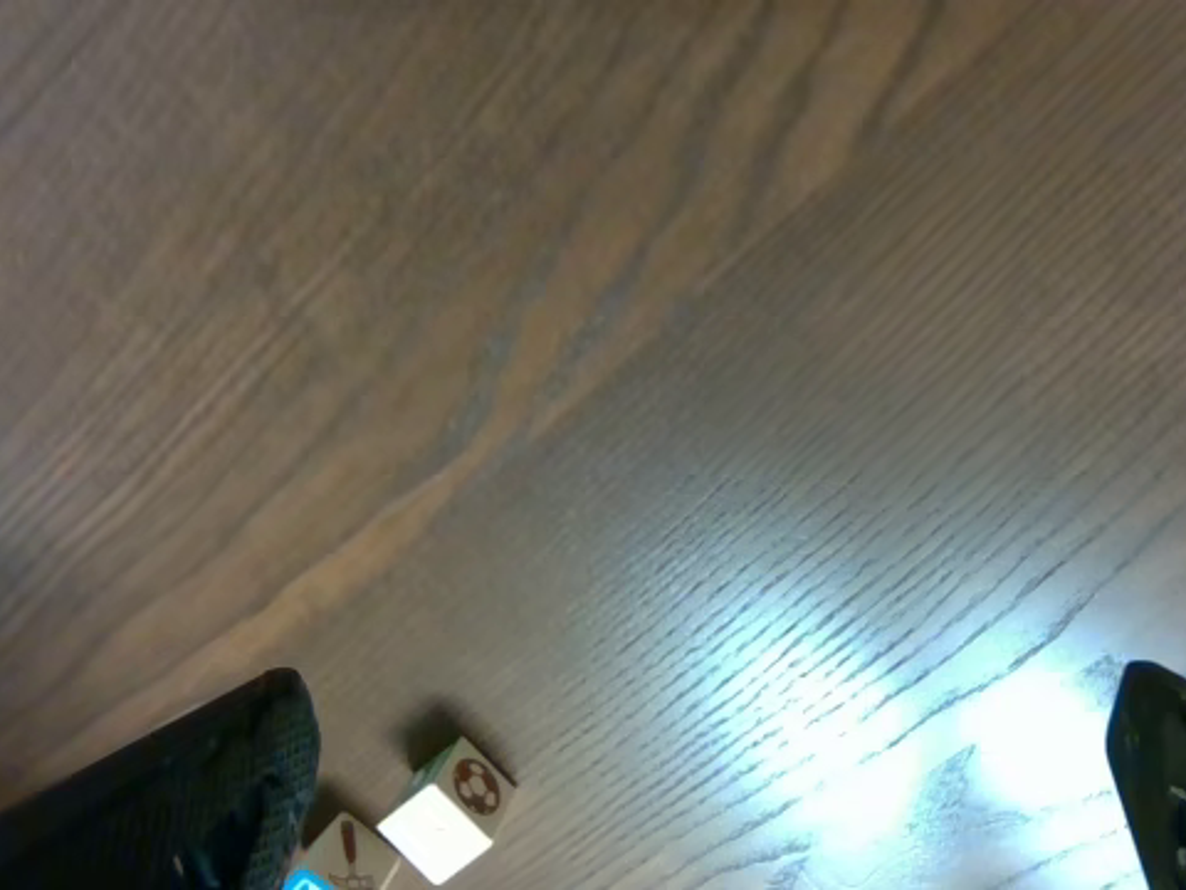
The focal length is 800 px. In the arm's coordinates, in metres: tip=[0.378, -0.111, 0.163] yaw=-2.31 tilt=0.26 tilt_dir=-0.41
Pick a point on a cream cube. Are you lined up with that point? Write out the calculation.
Cream cube: pixel (443, 819)
Spot straight below the gripper: (744, 450)
Offset right in the image: about -0.101 m
Offset up in the image: about -0.126 m
Image right, in the arm's axes = (cos(yaw), sin(yaw)) = (cos(-2.31), sin(-2.31)) = (-0.674, -0.739)
Image up, in the arm's axes = (-sin(yaw), cos(yaw)) = (0.739, -0.674)
Move = offset right * image right + offset up * image up = -0.101 * (-0.674, -0.739) + (-0.126) * (0.739, -0.674) = (-0.025, 0.160) m
Goal = tip + move = (0.378, -0.111) + (-0.025, 0.160) = (0.353, 0.049) m
Length of the move = sqrt((-0.025)^2 + 0.160^2) = 0.162 m
Lined up (within 0.02 m)? 0.162 >= 0.02, so no
